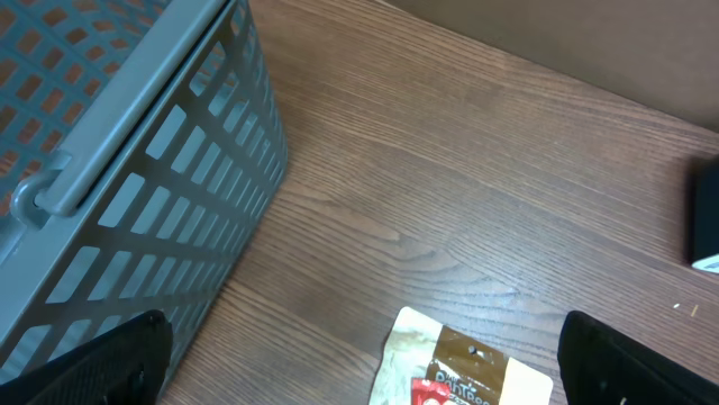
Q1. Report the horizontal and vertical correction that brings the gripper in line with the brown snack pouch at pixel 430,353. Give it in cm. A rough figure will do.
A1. 7 centimeters to the right / 21 centimeters down

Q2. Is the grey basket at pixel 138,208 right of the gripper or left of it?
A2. Left

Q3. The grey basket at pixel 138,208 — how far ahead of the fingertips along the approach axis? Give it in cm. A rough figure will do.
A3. 9 centimeters

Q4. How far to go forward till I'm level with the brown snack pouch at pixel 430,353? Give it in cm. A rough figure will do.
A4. 18 centimeters

